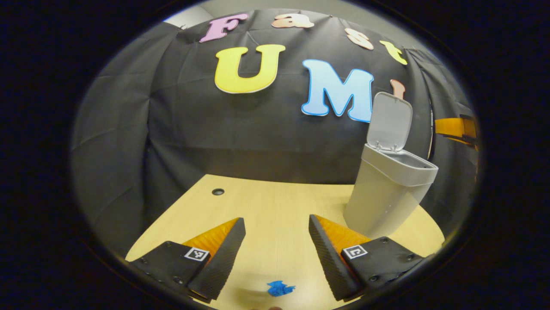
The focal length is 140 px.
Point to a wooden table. (275, 206)
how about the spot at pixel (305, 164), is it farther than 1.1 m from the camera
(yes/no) No.
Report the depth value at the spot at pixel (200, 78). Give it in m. ~0.518 m.
